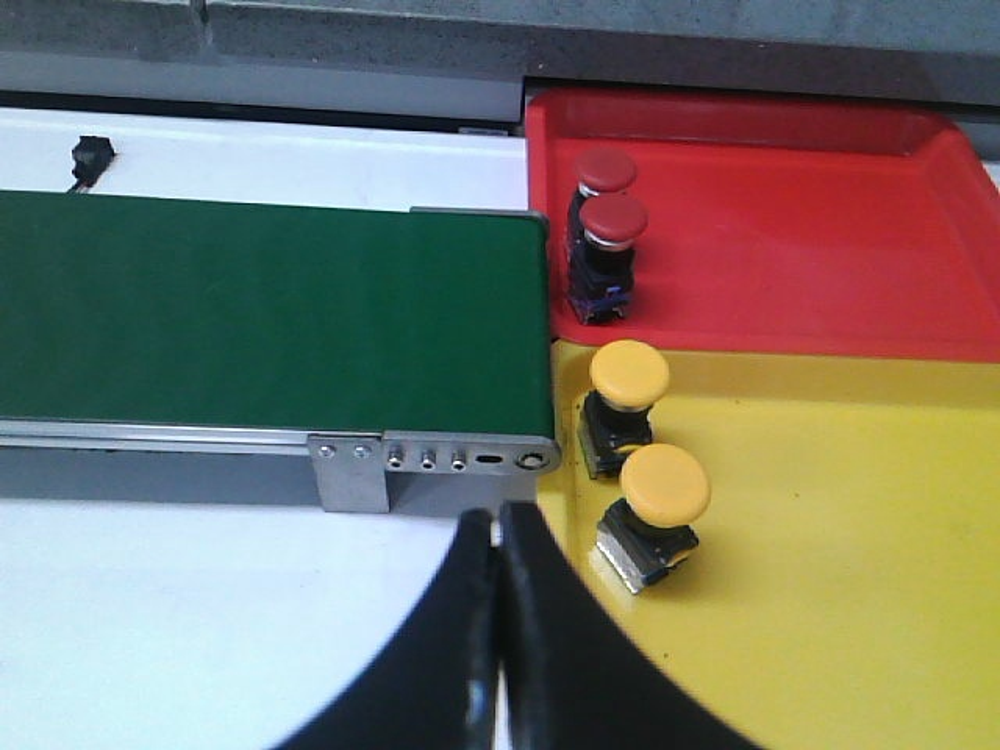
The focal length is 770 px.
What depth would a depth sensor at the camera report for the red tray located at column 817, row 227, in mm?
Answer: 538 mm
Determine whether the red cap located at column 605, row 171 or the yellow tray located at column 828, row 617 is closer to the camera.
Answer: The yellow tray
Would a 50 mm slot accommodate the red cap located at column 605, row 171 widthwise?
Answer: Yes
